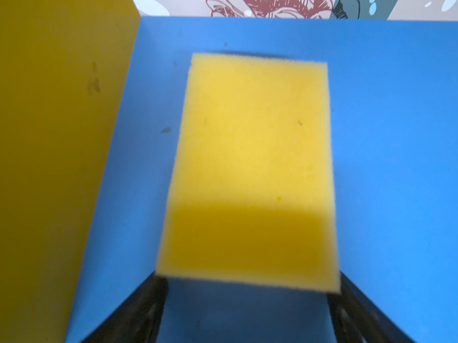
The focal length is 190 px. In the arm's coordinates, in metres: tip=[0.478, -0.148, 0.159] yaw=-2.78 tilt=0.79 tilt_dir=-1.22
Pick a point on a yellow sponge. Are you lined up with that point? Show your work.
Yellow sponge: pixel (251, 154)
Spot straight below the gripper: (243, 278)
Error right in the image ≈ 0.003 m
Error up in the image ≈ 0.051 m
Image right, in the arm's axes = (cos(yaw), sin(yaw)) = (cos(-2.78), sin(-2.78)) = (-0.935, -0.354)
Image up, in the arm's axes = (-sin(yaw), cos(yaw)) = (0.354, -0.935)
Move = error right × image right + error up × image up = 0.003 × (-0.935, -0.354) + 0.051 × (0.354, -0.935) = (0.015, -0.049) m
Target = tip + move = (0.478, -0.148) + (0.015, -0.049) = (0.493, -0.197) m
Length of the move = √(0.015² + (-0.049)²) = 0.051 m
Lined up (within 0.02 m)? 0.051 ≥ 0.02, so no
